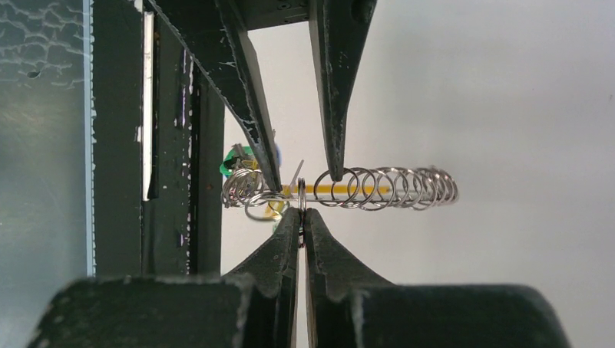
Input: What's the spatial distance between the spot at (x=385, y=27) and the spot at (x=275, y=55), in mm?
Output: approximately 145 mm
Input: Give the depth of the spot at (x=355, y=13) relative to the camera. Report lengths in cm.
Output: approximately 10.8 cm
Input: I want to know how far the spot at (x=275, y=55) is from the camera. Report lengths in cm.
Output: approximately 41.6 cm
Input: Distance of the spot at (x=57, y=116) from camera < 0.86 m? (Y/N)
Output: Y
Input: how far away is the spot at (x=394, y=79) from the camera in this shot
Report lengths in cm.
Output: approximately 43.1 cm
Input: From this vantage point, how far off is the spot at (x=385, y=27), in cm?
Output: approximately 42.3 cm
